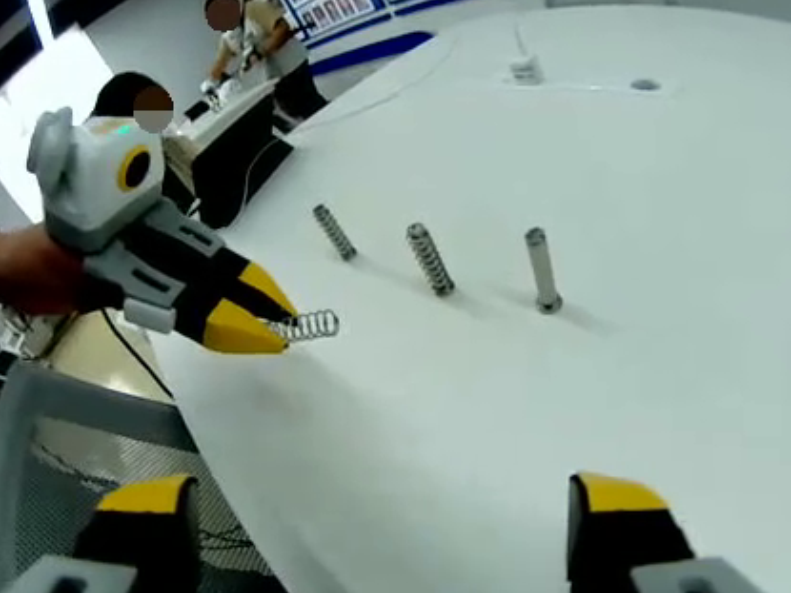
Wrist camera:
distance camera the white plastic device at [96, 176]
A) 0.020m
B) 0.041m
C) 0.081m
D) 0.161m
D) 0.161m
